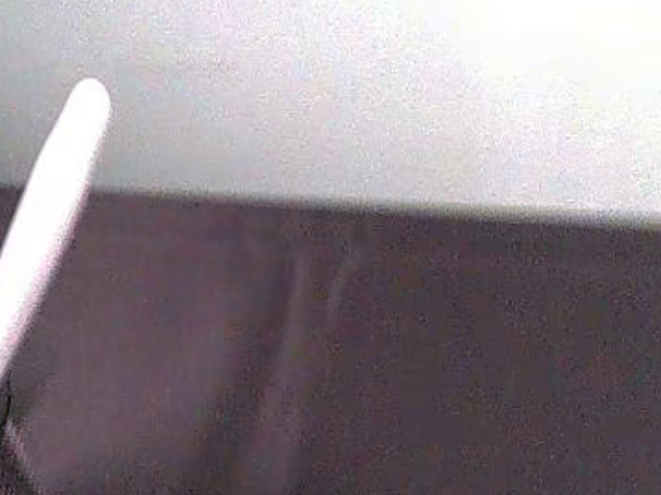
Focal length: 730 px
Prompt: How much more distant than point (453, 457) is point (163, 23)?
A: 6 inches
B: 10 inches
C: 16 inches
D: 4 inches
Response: C

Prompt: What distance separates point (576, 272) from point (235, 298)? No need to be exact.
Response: 7 inches

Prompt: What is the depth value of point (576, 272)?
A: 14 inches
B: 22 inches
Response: A

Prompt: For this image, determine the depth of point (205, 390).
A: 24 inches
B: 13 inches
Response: B

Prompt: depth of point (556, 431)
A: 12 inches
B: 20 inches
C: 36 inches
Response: A

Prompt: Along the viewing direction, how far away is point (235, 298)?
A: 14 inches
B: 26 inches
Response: A

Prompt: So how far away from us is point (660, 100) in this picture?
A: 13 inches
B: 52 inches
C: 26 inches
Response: C

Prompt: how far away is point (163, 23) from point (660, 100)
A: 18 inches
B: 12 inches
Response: A

